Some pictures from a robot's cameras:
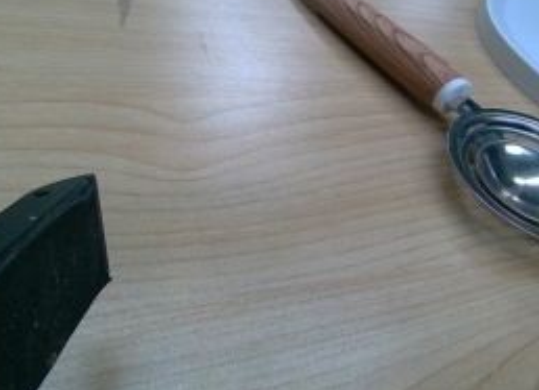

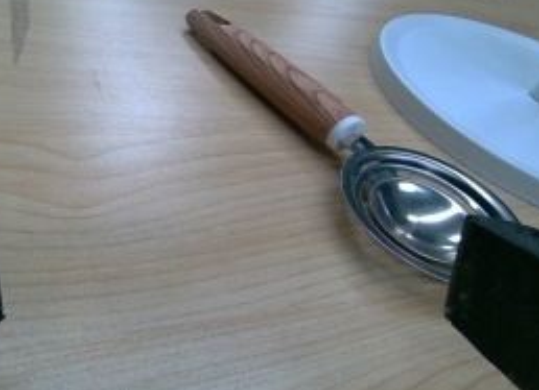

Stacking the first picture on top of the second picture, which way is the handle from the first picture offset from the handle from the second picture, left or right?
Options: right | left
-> right
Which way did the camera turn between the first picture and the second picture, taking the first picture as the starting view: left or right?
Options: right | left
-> right
